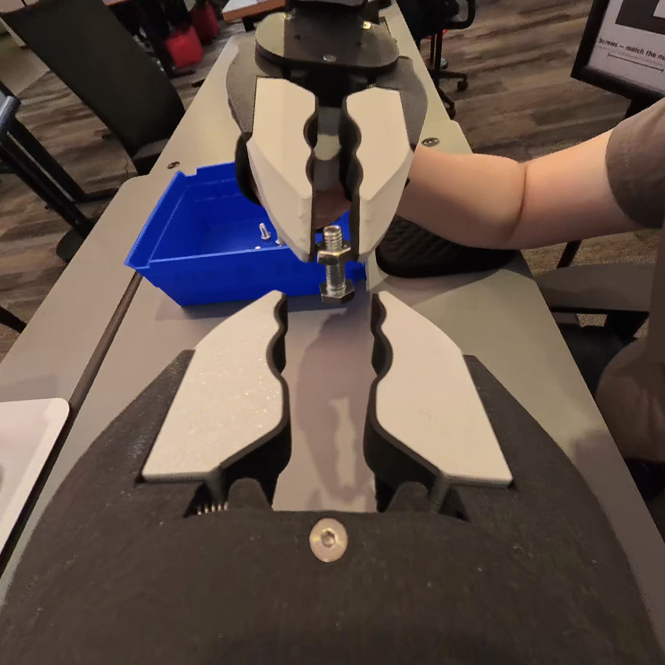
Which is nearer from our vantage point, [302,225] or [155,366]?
[302,225]

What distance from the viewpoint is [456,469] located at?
65mm

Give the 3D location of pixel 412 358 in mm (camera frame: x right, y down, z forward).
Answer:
(23, 7, 93)

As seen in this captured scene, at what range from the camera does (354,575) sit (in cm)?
4.8

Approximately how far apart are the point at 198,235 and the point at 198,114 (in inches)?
28.05

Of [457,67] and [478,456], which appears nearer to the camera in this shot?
[478,456]

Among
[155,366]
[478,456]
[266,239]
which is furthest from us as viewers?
[266,239]

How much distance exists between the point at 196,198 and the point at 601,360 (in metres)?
0.673

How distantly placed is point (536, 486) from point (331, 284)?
0.089 meters

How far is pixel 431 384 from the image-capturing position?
8.5 cm

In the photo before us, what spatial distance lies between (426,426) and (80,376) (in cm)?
51.9

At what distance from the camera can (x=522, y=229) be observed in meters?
0.347

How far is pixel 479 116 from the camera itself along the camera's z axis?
6.278 feet

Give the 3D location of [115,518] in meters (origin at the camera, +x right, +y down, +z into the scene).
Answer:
(-0.037, 0.031, 0.057)

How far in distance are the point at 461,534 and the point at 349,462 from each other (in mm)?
284

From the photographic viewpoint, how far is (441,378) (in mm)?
86

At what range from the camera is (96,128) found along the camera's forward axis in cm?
301.3

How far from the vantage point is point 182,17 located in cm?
360.4

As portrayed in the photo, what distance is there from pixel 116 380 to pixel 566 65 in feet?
9.994

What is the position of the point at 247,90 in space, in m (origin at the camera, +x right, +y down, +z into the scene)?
(-0.038, -0.108, 0.136)

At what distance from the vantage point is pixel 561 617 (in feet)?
0.147

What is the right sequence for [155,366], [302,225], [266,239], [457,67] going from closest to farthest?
[302,225]
[155,366]
[266,239]
[457,67]

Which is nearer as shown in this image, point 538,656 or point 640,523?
point 538,656
